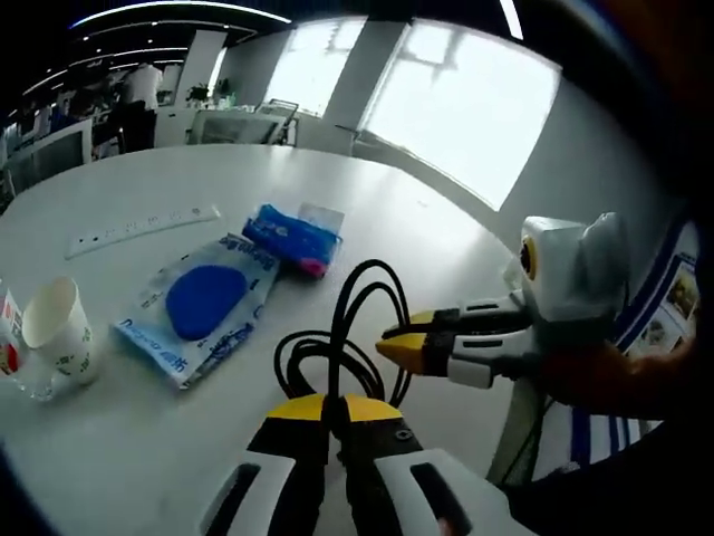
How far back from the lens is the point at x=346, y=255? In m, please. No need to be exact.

approx. 0.41m

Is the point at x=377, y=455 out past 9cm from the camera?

nope

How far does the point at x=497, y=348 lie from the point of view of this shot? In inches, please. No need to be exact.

approx. 5in

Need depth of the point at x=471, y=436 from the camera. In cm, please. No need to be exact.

approx. 22cm

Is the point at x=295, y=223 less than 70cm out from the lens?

yep

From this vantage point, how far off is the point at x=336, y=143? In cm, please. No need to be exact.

approx. 131cm

